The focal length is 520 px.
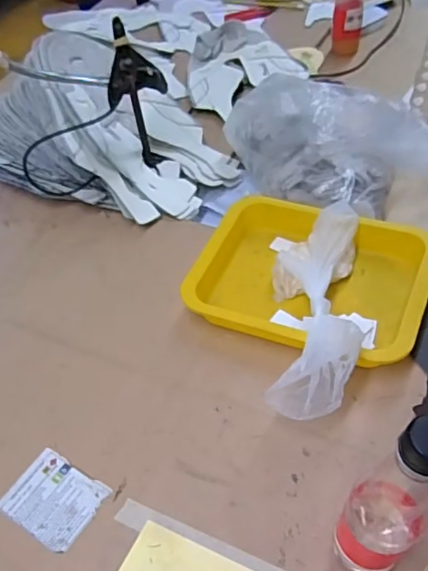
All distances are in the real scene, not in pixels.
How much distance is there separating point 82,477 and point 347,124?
516mm

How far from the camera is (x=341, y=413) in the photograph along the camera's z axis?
1.652 ft

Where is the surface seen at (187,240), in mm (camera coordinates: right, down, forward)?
(-34, -51, 697)

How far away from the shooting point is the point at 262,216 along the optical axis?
26.75 inches

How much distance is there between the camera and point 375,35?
1.066 metres

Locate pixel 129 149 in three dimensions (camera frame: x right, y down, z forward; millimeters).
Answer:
(-114, -175, 764)

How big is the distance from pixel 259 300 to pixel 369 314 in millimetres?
126

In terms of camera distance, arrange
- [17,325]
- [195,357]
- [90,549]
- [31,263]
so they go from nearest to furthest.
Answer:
[90,549], [195,357], [17,325], [31,263]

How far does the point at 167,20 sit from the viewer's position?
44.95 inches

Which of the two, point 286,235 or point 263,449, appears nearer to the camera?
point 263,449

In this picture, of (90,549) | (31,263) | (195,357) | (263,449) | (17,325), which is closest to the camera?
(90,549)

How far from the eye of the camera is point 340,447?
0.481 metres

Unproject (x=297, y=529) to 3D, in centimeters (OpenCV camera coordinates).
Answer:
(7.4, 21.8, 42.7)

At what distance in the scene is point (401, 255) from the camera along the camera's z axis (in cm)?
61.5

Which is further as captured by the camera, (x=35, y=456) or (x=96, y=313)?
(x=96, y=313)

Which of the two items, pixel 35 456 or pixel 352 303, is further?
pixel 352 303

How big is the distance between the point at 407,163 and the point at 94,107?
1.405ft

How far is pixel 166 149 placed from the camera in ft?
2.633

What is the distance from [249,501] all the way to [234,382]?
131 mm

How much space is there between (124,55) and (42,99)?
0.136 metres

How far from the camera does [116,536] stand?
44.0 centimetres

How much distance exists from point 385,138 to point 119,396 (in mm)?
465

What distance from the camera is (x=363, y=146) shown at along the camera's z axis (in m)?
0.693
